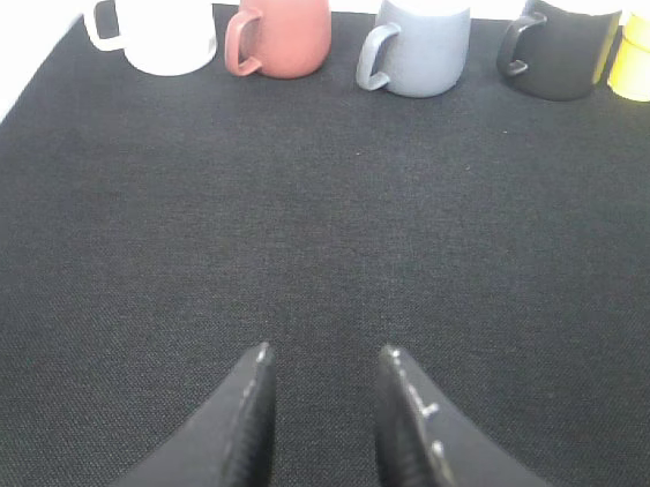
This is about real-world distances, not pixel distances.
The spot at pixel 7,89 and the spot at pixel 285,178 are 10.8 inches apart.
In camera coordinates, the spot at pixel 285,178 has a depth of 17.3 inches.
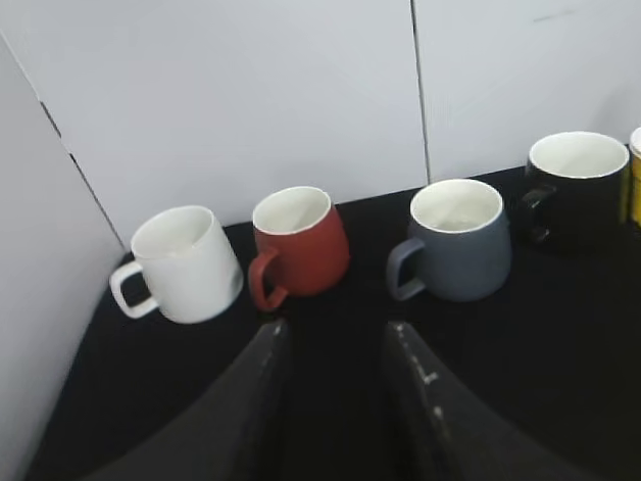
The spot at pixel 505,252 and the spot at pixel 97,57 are 17.7 inches apart.
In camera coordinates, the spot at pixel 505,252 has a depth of 17.5 inches.
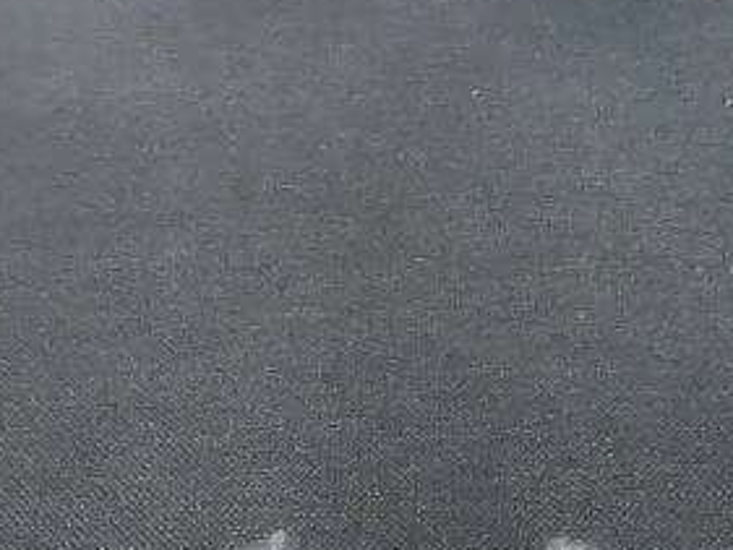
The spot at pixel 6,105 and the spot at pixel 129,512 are 7.7 inches apart.
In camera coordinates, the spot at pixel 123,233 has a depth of 16.5 inches.
